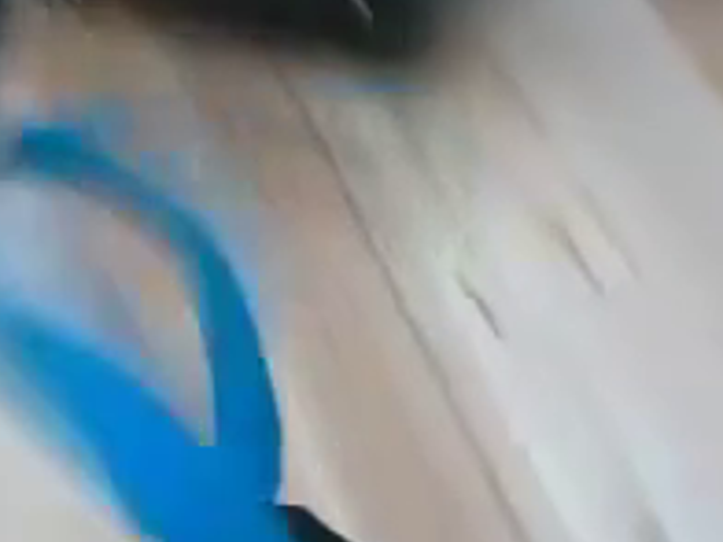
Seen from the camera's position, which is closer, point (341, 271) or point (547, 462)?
point (547, 462)

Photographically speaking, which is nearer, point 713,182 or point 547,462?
point 547,462

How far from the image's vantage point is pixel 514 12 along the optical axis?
1.186ft

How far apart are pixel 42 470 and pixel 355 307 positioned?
8.8 cm

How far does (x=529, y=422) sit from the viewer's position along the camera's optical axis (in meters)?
0.283

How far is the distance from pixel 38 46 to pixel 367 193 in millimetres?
120

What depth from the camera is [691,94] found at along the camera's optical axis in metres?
0.340

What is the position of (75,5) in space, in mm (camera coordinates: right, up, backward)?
(-90, 83, -371)

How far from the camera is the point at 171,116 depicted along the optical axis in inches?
13.59

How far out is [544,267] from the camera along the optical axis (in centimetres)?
30.9

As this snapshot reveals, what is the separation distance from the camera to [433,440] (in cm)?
28.1

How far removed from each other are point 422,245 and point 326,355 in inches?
1.59

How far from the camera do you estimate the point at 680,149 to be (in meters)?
0.328

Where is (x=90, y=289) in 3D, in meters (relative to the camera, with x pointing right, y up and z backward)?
(-0.072, -0.005, -0.310)

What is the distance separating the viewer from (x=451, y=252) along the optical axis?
31.2 cm

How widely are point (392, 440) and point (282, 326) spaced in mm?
42

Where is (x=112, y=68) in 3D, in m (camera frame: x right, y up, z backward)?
(-0.075, 0.061, -0.358)

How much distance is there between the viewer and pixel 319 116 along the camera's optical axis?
34.2 cm

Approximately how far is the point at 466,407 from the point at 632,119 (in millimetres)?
97

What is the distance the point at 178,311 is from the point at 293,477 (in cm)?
5.6
